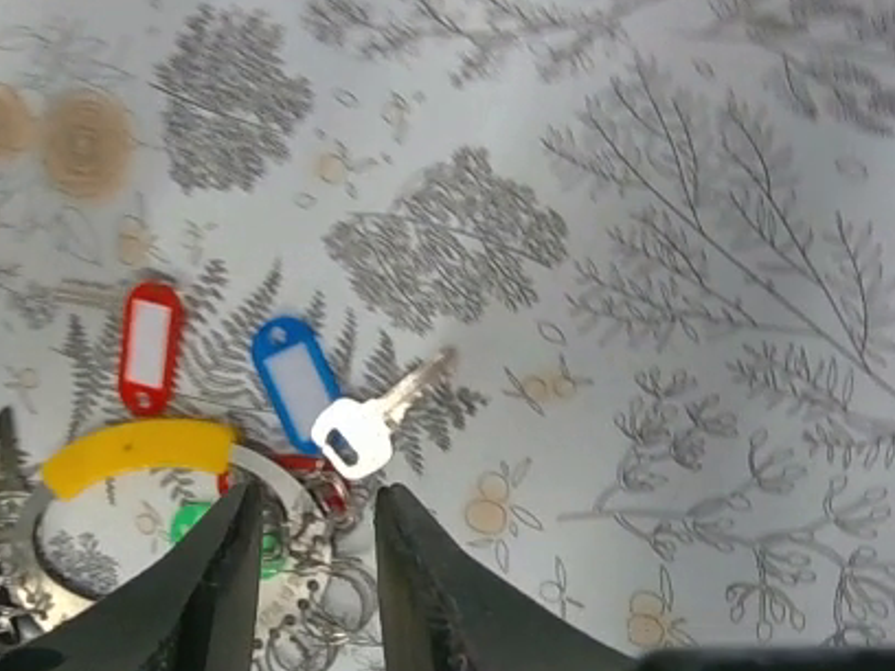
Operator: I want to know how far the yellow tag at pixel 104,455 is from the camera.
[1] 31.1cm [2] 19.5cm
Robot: 1
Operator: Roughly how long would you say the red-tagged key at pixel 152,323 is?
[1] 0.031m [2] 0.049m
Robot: 2
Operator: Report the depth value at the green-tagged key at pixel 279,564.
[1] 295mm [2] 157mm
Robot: 1
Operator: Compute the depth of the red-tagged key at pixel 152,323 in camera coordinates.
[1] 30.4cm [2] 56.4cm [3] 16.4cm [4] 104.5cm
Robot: 1
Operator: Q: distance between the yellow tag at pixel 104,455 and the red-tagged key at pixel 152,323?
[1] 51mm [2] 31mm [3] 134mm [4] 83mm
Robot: 1
